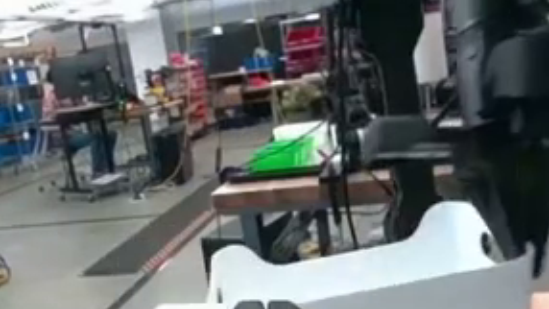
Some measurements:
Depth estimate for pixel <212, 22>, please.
18.4 feet.
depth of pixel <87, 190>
19.1 feet.
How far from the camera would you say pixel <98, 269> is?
12.5 feet.
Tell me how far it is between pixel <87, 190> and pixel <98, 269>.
7.0 feet.
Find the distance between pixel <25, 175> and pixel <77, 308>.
9.7 feet.
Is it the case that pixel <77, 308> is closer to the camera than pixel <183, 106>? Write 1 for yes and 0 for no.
1
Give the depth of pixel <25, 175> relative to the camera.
19.0 feet.
